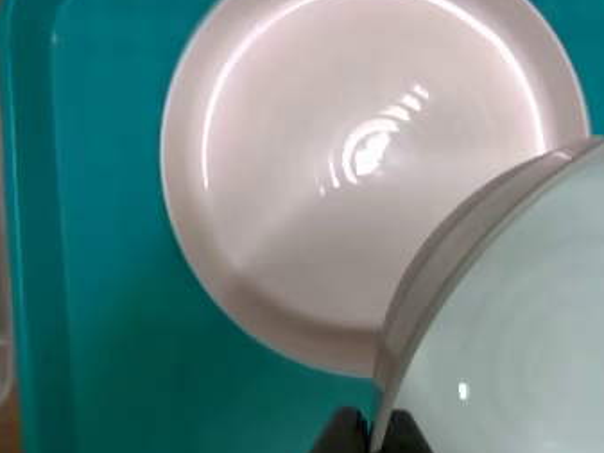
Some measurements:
The surface at [60, 70] is at a depth of 10.2 in.
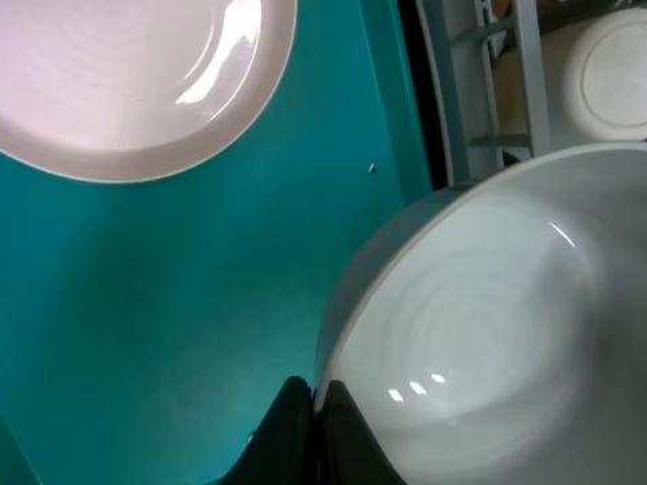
The surface at [546, 353] is at a depth of 5.3 in.
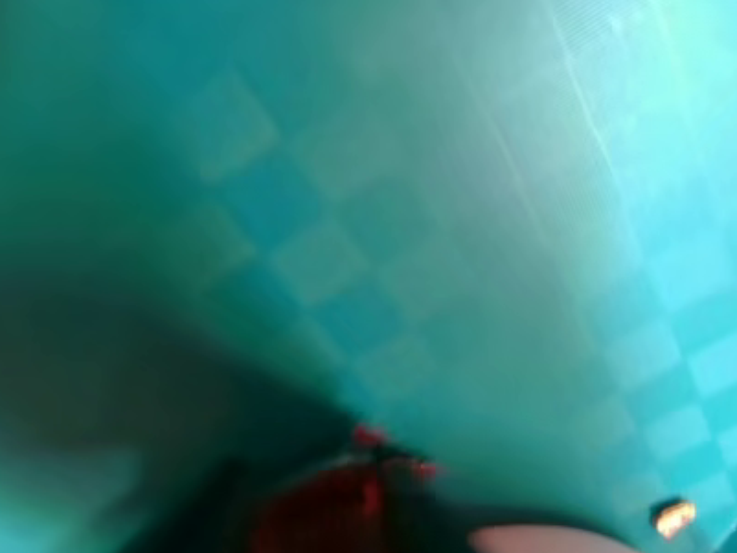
The surface at [487, 147] is at a depth of 3.4 in.
